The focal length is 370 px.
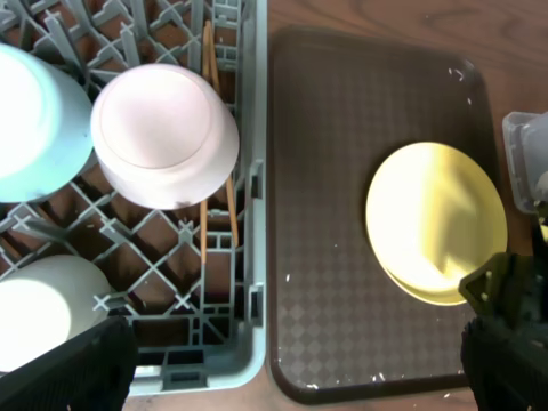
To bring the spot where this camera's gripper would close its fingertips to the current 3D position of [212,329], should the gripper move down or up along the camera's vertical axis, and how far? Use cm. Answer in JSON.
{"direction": "down", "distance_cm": 7.8}

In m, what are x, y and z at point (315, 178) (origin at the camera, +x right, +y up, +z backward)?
(0.046, 0.029, -0.405)

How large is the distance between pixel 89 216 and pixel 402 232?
0.319m

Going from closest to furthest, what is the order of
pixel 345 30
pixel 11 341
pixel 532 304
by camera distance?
pixel 11 341
pixel 532 304
pixel 345 30

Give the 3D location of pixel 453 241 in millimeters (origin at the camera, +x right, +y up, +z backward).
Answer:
(213, -43, -426)

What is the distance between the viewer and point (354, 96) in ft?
1.433

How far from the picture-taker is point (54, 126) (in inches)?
10.64

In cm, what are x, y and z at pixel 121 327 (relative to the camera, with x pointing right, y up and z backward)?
(-3.9, -3.1, -9.7)

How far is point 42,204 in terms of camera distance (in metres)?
0.341

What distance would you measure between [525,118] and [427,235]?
23.6 centimetres

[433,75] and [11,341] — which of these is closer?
[11,341]

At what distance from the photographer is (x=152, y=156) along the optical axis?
0.901ft

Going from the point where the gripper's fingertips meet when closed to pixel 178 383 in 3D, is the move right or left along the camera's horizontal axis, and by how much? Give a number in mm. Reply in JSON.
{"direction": "left", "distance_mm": 69}

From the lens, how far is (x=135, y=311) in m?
0.331

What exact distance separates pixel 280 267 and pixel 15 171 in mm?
233

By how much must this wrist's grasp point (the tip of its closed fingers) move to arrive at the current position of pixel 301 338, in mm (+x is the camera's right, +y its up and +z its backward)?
(24, -98, -272)

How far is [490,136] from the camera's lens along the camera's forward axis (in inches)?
18.50

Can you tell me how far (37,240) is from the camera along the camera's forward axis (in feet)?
1.097

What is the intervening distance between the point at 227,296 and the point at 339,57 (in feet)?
1.001

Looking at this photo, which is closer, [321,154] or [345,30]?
[321,154]

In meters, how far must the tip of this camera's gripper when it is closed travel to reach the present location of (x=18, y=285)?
0.214

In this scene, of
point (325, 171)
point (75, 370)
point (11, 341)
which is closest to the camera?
point (75, 370)

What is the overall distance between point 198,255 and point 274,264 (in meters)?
0.076

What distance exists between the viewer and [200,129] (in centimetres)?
28.2

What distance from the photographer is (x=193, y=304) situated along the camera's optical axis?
34.5cm

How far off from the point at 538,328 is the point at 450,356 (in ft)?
0.470

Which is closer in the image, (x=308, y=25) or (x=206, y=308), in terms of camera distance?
(x=206, y=308)
